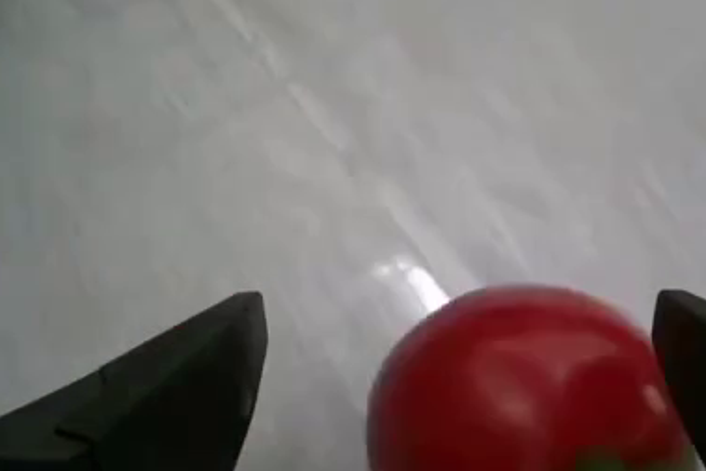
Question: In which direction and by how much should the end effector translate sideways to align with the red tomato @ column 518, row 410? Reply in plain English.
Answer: Seen from the wrist camera, the red tomato @ column 518, row 410 is offset from the fingertips by 0.012 m to the right.

